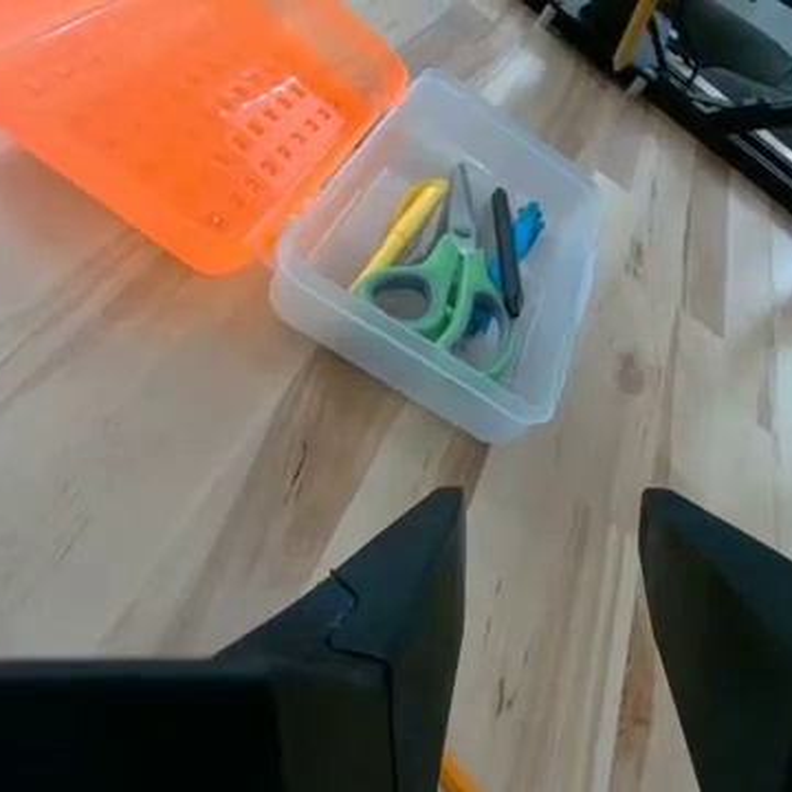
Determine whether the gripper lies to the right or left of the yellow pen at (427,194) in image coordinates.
Right.
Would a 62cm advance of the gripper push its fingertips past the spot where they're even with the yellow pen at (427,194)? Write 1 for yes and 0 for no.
1
